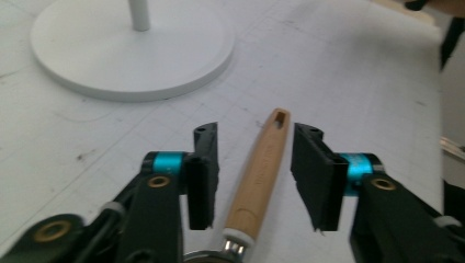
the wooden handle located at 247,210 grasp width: 2.2 cm
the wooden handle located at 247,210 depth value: 14.8 cm
